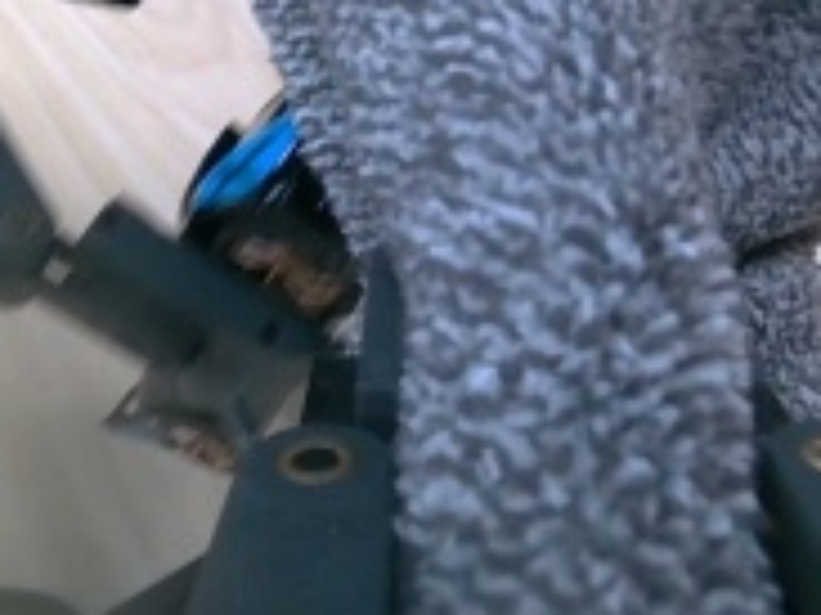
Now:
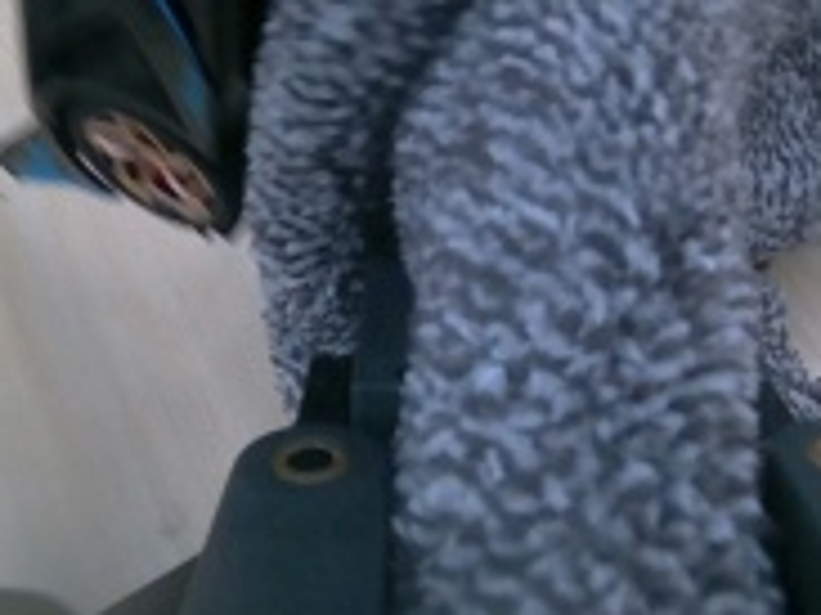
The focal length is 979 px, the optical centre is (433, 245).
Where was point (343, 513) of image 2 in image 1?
on the gripper
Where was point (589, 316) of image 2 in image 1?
moved
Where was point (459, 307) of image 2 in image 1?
moved
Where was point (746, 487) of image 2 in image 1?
on the gripper
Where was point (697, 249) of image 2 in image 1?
moved
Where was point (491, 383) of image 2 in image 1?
moved
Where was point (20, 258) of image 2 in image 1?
[61, 432]
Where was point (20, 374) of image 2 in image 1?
[65, 527]
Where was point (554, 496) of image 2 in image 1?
moved
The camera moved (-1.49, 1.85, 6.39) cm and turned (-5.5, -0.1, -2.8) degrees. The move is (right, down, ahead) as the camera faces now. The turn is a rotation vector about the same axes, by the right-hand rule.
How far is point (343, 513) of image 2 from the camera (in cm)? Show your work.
In image 1: it moves with the camera, so can't triangulate
Depth: about 6.8 cm
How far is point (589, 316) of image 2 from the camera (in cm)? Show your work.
In image 1: it moved, so can't triangulate
Depth: about 7.0 cm
